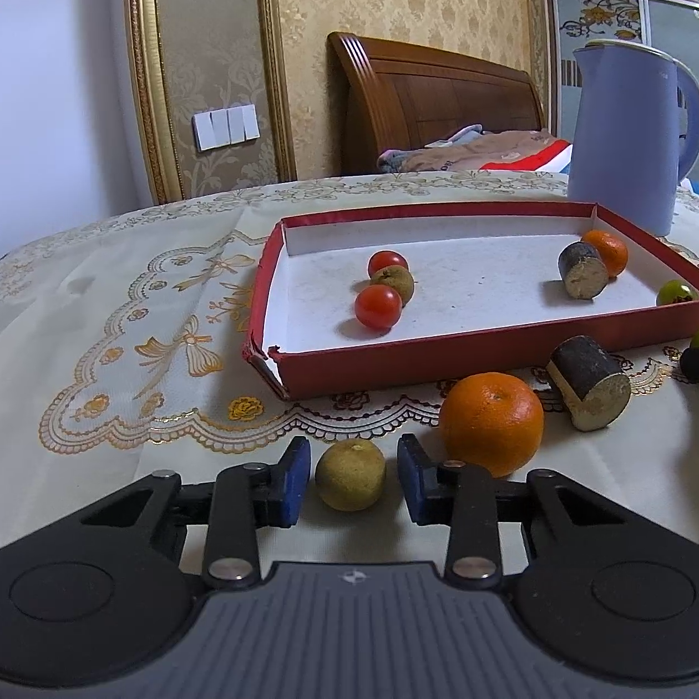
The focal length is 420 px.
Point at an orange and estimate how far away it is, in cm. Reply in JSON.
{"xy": [491, 417], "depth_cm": 14.6}
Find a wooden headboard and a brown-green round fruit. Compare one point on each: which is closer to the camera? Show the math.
Wooden headboard: pixel (411, 96), depth ≈ 124.5 cm
Brown-green round fruit: pixel (349, 475), depth ≈ 14.2 cm
Comparison: 14.2 < 124.5
Answer: brown-green round fruit
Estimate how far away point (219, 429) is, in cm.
19.1
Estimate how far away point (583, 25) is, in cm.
229.4
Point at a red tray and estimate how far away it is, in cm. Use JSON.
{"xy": [491, 304], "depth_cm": 26.9}
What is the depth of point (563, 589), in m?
0.050
